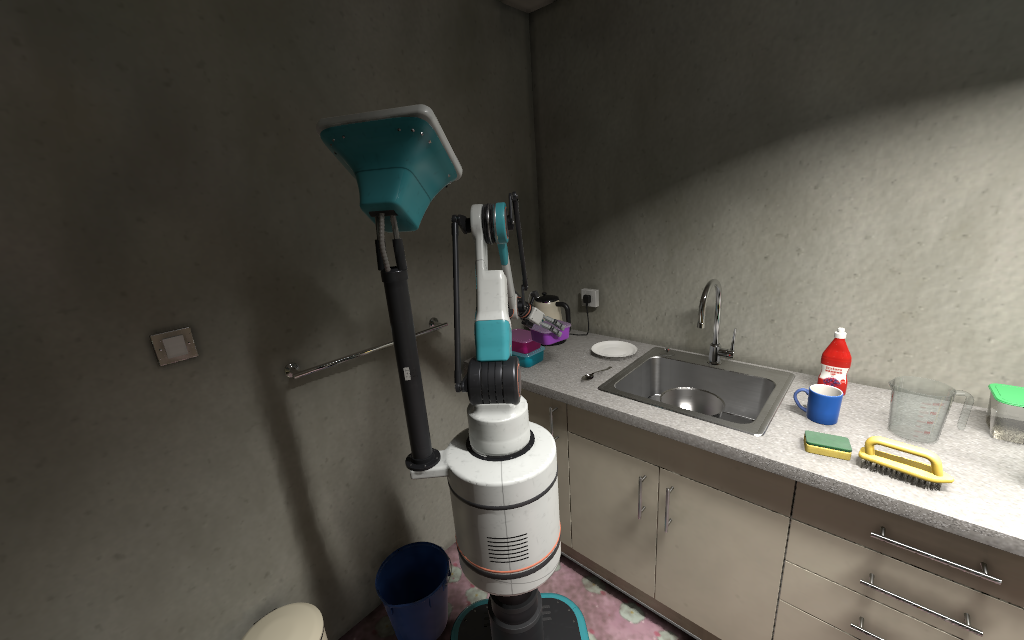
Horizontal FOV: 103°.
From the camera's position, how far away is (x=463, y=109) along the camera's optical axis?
1.689m

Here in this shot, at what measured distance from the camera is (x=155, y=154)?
1.020 metres

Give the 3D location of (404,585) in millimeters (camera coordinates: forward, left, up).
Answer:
(1709, 446, -1102)

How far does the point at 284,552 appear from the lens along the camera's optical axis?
1404 mm

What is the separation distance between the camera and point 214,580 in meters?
1.256

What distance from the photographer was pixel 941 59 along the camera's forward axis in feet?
3.624

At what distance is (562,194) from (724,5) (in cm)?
89.9

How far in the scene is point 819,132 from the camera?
1.310m

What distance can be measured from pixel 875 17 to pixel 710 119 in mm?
472

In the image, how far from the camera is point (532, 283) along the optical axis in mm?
2182

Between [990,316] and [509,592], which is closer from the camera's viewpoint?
[509,592]

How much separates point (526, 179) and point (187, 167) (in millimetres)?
1360

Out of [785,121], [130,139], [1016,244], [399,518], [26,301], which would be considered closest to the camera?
[26,301]

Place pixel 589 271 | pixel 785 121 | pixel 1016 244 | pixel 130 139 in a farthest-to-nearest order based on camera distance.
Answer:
pixel 589 271 → pixel 785 121 → pixel 1016 244 → pixel 130 139

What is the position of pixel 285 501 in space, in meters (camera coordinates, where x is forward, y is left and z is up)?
(1.382, 0.760, -0.609)

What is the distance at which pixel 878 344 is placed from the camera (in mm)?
1350

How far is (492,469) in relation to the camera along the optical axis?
99.1 centimetres

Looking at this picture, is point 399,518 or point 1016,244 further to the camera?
point 399,518

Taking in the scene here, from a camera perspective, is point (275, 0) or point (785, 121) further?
point (785, 121)

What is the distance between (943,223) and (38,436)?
2.397 metres

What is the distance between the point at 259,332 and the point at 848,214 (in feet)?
6.171

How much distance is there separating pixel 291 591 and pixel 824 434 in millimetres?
1767

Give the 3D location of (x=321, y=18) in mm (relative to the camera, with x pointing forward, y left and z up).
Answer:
(1251, 579, 916)
